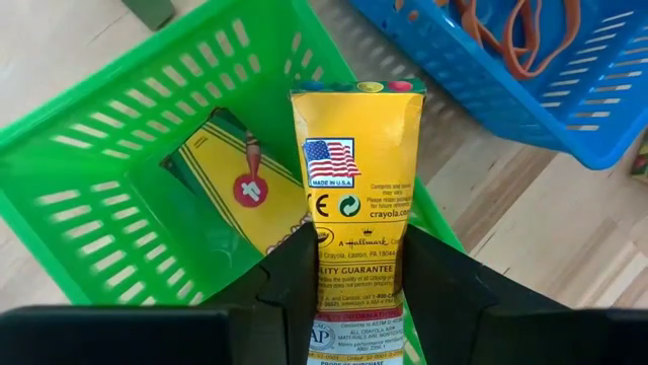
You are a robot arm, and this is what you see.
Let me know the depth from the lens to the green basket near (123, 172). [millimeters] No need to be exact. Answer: 148 millimeters
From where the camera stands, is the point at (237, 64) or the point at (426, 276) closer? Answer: the point at (426, 276)
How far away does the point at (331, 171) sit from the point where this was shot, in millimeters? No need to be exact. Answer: 84 millimeters
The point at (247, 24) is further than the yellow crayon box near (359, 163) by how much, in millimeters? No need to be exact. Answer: 29 millimeters
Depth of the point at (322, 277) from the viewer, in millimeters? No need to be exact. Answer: 89 millimeters
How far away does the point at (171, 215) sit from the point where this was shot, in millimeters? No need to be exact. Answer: 155 millimeters
